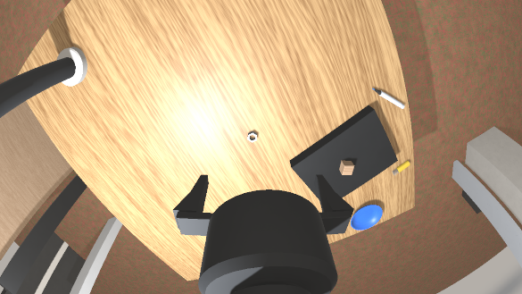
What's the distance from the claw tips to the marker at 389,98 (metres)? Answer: 0.403
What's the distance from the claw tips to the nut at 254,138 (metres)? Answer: 0.303
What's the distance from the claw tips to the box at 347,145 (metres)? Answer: 0.343
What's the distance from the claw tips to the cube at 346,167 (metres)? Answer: 0.340
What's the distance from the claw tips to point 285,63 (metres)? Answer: 0.302
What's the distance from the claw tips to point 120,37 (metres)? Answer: 0.418
